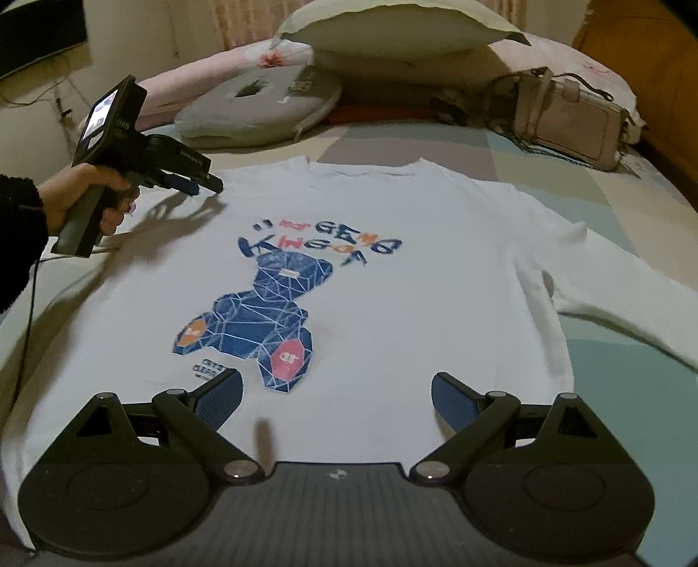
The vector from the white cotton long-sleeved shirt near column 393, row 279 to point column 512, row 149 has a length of 37.7cm.
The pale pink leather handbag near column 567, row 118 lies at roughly 38.6cm from the camera.
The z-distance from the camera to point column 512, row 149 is 42.3cm.
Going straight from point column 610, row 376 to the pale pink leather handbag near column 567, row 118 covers 47.8cm.
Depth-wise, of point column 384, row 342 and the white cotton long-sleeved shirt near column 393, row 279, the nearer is point column 384, row 342.
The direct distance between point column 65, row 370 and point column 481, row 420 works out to 29.3cm.
